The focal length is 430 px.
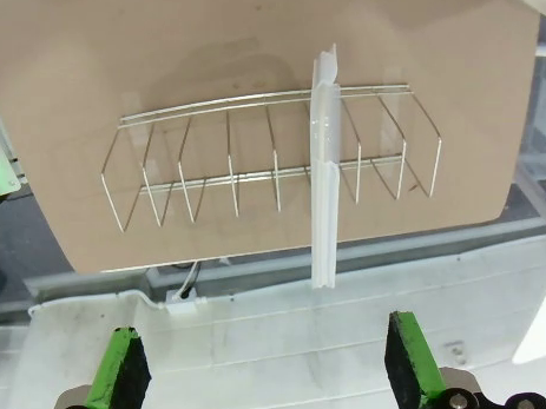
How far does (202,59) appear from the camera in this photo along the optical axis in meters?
0.394

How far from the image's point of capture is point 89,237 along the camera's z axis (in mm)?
510

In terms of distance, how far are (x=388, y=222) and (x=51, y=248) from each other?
1.569 m

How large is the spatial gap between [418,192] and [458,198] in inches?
2.39

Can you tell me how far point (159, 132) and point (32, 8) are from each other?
18.9 cm

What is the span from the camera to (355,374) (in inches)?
56.27

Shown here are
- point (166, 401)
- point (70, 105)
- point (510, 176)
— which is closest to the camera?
point (70, 105)

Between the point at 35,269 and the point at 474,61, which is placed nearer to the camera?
the point at 474,61

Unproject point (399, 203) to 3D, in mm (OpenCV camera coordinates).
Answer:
(156, -3, 517)

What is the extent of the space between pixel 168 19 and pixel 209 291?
158.0 centimetres

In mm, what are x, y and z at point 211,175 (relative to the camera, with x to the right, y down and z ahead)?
(-68, -33, 471)

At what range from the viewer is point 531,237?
1837 millimetres

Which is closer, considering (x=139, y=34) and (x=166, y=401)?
(x=139, y=34)

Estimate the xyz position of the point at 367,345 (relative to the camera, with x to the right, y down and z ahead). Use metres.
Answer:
(0.356, 0.528, 1.521)

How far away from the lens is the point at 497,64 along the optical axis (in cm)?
41.0

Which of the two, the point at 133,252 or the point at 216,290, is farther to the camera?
the point at 216,290

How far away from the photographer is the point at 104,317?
1.760 m

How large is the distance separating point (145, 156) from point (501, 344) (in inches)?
59.40

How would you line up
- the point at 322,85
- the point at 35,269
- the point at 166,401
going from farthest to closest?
the point at 35,269, the point at 166,401, the point at 322,85

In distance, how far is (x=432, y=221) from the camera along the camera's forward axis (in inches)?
21.21

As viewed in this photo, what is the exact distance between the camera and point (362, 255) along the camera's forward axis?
1841 mm

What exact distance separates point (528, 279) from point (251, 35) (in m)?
1.760

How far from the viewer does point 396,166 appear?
484 millimetres
